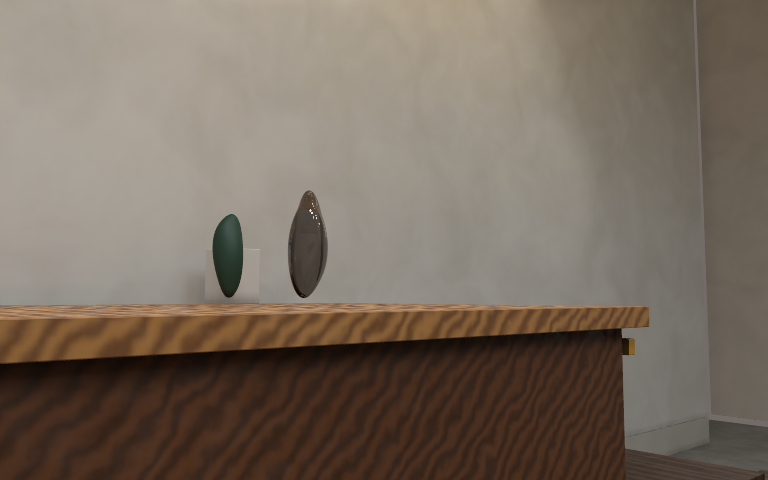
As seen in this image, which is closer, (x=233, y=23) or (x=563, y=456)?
(x=563, y=456)

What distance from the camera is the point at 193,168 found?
243.9cm

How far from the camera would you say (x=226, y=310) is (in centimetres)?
120.8

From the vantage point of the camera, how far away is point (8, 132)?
2054mm

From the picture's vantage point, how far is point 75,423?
85.0 centimetres

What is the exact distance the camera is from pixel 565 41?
4.036 m

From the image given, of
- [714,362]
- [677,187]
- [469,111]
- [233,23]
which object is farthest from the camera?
[714,362]

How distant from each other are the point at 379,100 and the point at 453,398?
197.4 centimetres

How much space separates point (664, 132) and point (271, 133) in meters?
3.177

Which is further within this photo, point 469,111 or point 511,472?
point 469,111

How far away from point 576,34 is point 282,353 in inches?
141.83

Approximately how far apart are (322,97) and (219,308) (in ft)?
5.244

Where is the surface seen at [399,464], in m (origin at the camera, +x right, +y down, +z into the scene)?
(0.027, 0.385, 1.195)

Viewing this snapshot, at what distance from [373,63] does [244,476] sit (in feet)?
7.614

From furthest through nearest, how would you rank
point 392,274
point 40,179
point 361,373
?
point 392,274, point 40,179, point 361,373

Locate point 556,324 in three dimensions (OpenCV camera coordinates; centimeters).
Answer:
(36.0, 17.6, 145.4)

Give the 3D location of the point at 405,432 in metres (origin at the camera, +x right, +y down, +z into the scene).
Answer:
(0.037, 0.334, 1.209)

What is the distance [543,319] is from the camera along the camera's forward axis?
1425mm

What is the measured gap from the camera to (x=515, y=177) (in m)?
3.647

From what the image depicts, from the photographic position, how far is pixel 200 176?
245.5 cm

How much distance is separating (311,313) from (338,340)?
0.066 meters

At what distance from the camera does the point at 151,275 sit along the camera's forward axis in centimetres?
231.6

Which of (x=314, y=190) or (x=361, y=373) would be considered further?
(x=314, y=190)
